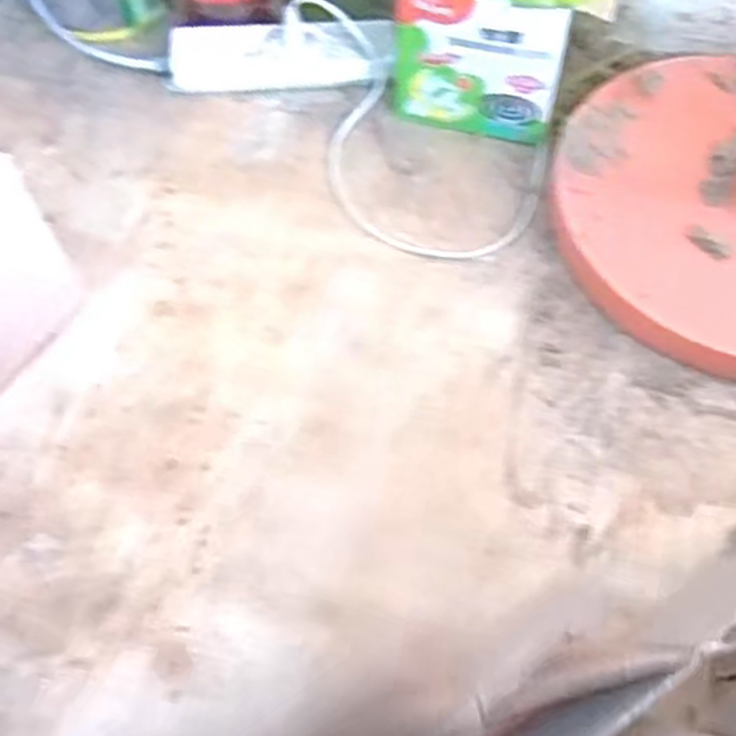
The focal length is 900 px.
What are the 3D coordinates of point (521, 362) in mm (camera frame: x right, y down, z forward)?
(112, -4, 652)

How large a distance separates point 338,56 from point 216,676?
0.53m

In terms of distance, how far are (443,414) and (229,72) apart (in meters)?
0.38

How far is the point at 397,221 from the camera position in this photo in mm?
723

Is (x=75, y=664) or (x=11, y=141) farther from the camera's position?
(x=11, y=141)

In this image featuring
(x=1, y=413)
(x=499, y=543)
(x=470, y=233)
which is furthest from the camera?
(x=470, y=233)

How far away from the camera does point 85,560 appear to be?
57.1 cm

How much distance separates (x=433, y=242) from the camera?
712mm

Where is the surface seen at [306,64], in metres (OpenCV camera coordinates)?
(-0.053, -0.267, 0.797)

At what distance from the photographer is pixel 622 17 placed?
0.80m

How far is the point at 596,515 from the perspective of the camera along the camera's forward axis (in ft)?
1.94

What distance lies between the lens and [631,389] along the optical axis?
0.65m

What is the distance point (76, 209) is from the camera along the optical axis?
727 millimetres

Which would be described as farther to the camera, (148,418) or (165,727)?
(148,418)

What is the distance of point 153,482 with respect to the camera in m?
0.60

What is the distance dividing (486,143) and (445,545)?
1.233 feet

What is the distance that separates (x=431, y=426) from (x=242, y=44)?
1.292 feet

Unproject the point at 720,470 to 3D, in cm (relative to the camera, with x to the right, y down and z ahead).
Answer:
(24.5, 7.1, 61.2)

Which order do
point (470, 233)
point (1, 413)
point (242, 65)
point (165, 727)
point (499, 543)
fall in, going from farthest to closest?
point (242, 65) > point (470, 233) > point (1, 413) > point (499, 543) > point (165, 727)

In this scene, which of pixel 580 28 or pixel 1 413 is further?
pixel 580 28

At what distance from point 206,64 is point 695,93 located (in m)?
0.43

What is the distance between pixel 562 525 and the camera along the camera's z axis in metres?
0.58

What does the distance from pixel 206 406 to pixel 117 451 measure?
0.07 m
